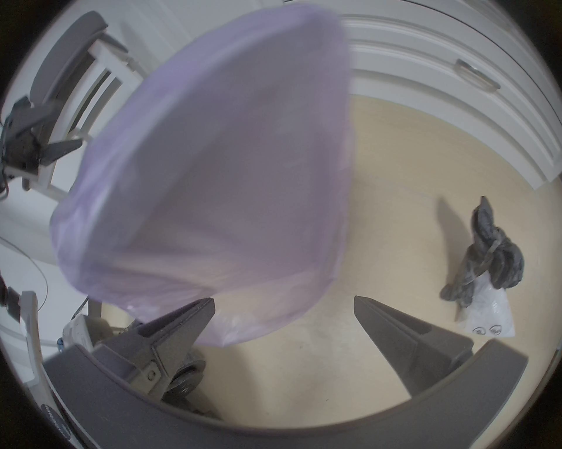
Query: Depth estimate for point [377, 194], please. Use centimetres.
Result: roughly 23.2 cm
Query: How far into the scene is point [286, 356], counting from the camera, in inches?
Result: roughly 7.9 in
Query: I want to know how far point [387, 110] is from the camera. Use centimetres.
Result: roughly 26.8 cm
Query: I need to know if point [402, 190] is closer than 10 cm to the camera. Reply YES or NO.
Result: NO
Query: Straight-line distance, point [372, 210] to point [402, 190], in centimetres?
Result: roughly 7.0 cm
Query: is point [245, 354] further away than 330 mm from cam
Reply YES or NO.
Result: NO
